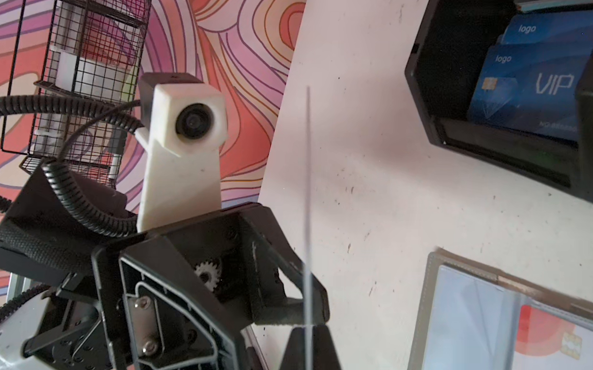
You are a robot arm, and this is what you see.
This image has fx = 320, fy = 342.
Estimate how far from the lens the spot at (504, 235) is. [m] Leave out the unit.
0.224
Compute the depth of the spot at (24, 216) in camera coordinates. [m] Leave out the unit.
0.202
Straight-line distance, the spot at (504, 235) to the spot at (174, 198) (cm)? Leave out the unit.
21.9
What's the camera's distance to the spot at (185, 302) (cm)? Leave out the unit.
13.9
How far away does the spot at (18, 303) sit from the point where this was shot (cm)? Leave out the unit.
29.8
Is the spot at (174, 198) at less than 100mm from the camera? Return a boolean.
False
